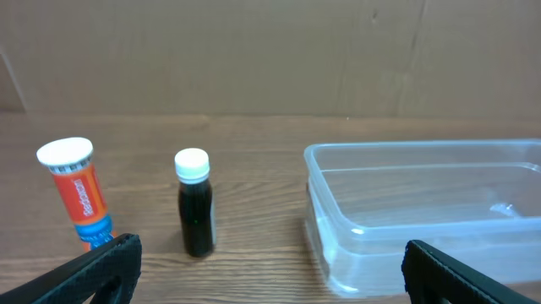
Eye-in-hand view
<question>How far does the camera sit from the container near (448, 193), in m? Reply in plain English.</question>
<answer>Roughly 0.360 m from the viewpoint.</answer>
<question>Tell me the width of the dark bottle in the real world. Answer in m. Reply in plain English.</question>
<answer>That'd be about 0.031 m.</answer>
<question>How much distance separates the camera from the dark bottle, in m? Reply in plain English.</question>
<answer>It's about 0.255 m away.</answer>
